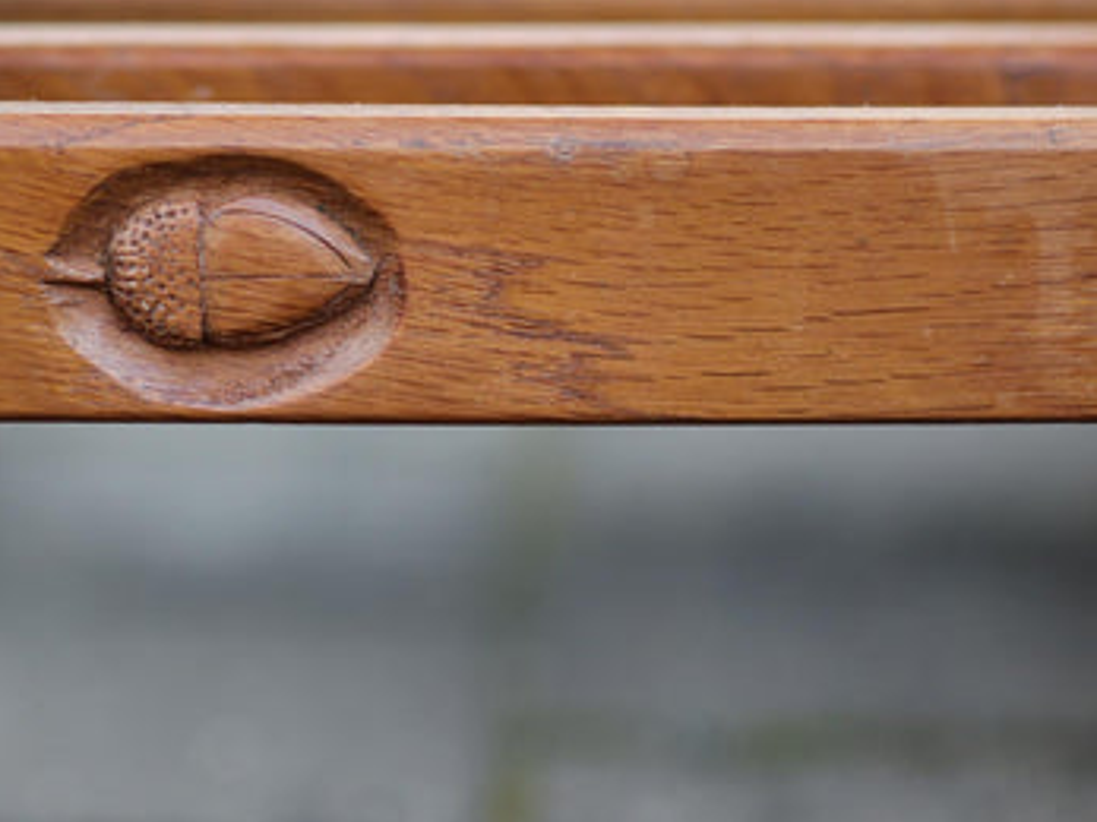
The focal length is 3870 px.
If I'm looking through this camera, how far away is the carved acorn (centimetres)?
46.2
real length of the carved acorn (centimetres)?
3.2
How long is the carved wooden detail in reality (centimetres)?
4.2
